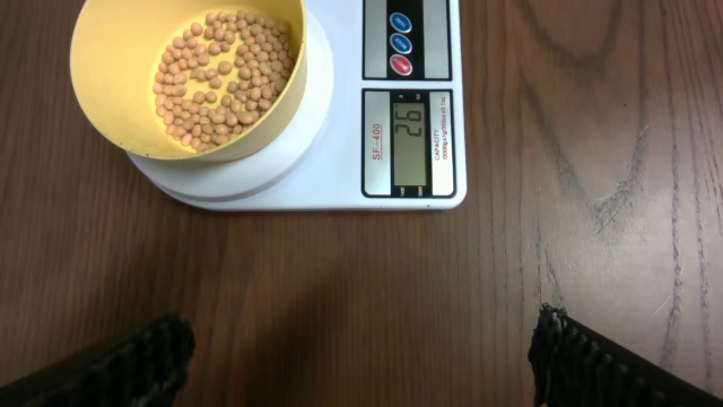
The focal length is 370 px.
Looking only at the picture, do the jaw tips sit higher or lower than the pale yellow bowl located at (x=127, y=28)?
The jaw tips are lower in the picture.
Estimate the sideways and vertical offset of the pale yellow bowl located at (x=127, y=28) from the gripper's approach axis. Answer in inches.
Move the gripper 5.1 inches left and 2.8 inches up.
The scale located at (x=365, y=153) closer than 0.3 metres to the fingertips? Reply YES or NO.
YES
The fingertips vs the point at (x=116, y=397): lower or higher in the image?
The fingertips are higher in the image.
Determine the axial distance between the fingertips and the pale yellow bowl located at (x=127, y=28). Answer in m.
0.150 metres more.
